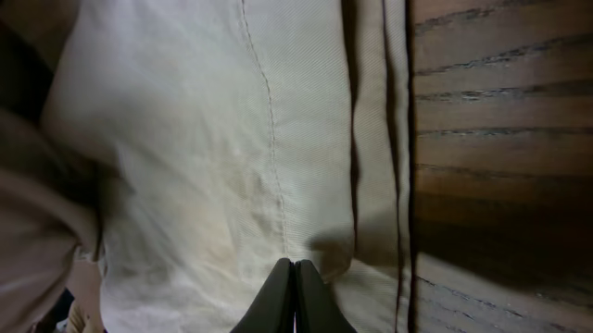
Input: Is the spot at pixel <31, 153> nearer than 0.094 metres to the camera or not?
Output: no
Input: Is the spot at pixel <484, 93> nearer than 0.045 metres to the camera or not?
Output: no
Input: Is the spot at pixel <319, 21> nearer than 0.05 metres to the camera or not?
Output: no
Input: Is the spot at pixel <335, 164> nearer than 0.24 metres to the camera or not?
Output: yes
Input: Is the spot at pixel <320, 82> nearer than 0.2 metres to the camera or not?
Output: yes
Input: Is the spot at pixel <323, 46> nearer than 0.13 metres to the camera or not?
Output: yes
